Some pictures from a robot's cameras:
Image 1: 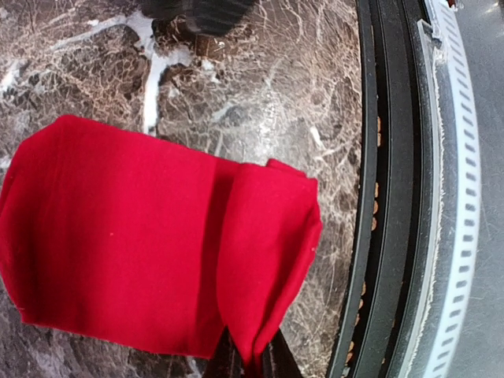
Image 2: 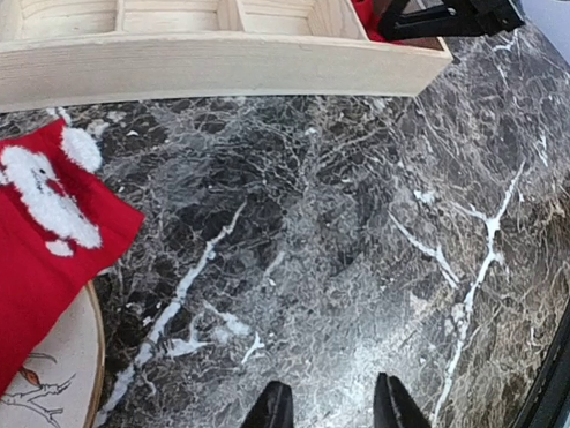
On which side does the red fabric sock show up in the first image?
left
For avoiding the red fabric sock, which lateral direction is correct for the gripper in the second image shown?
right
